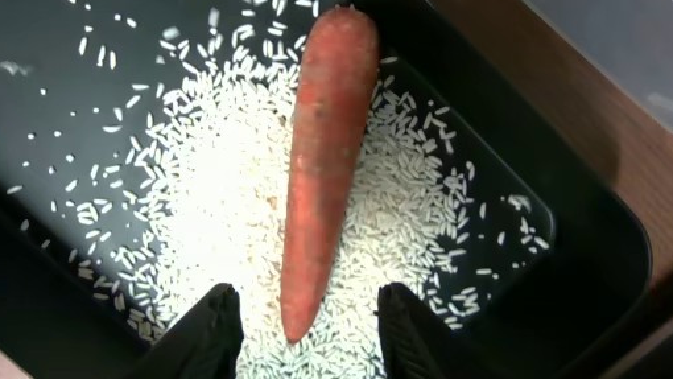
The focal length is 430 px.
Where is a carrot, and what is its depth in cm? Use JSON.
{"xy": [338, 69], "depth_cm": 14.6}
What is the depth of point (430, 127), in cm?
17.4
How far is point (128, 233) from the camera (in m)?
0.182
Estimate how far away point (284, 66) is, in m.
0.172
